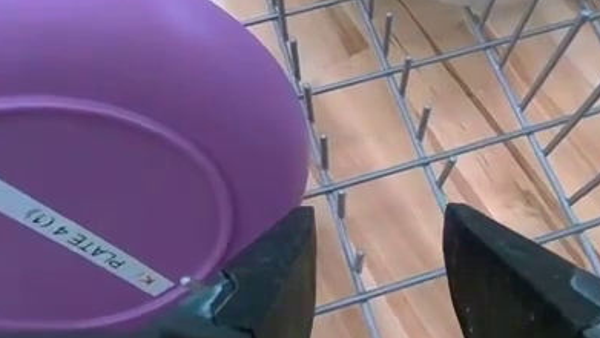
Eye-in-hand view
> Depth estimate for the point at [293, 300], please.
77 mm
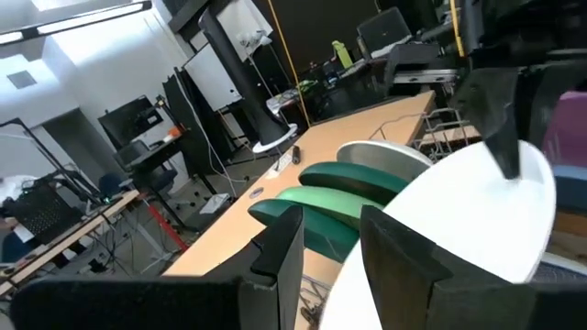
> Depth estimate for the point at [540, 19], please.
210 mm
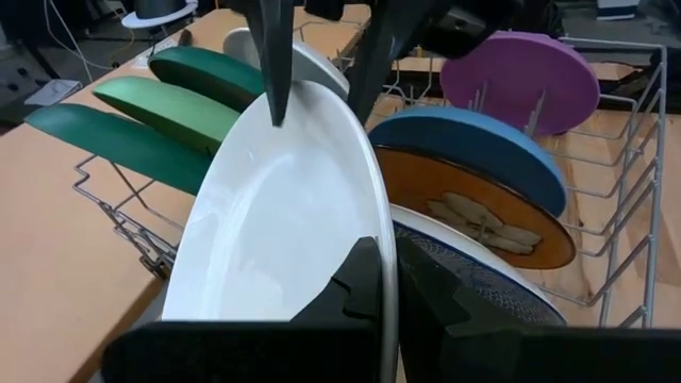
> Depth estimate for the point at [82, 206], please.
620 mm
